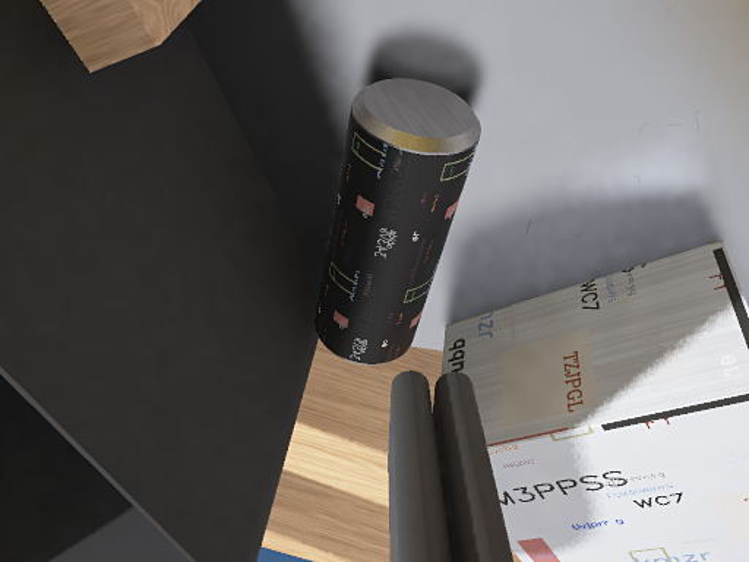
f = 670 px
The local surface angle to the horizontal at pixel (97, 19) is 0 deg.
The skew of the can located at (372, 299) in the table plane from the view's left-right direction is 80 deg.
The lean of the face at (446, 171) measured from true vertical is 52 deg.
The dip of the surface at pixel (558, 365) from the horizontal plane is 90 deg.
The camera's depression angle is 47 deg.
